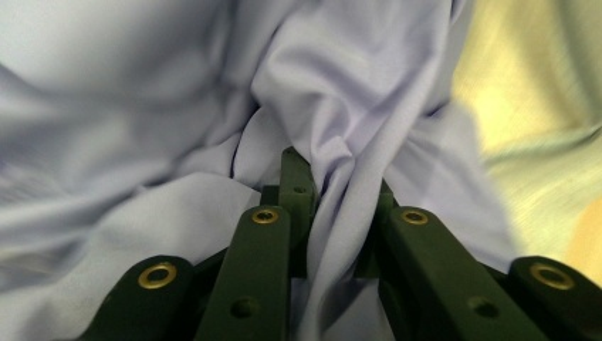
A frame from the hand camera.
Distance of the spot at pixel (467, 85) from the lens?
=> About 7.0in from the camera.
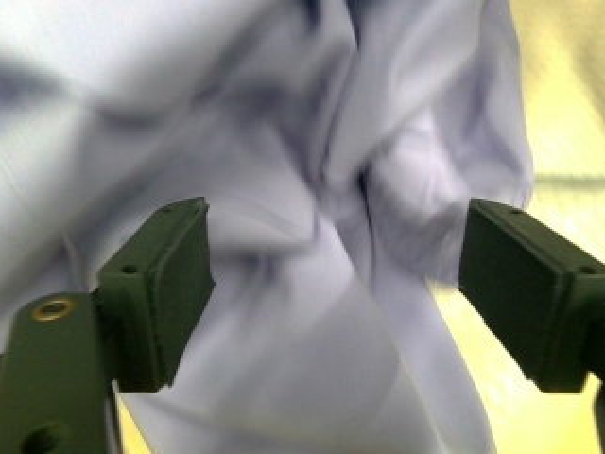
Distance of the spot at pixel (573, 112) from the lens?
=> About 7.5in from the camera.
